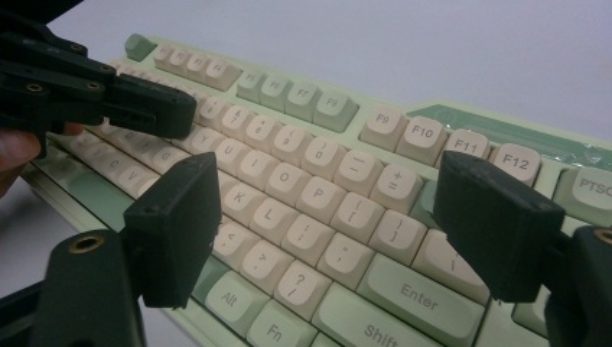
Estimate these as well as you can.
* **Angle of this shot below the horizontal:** 54°
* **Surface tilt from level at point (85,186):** 5°
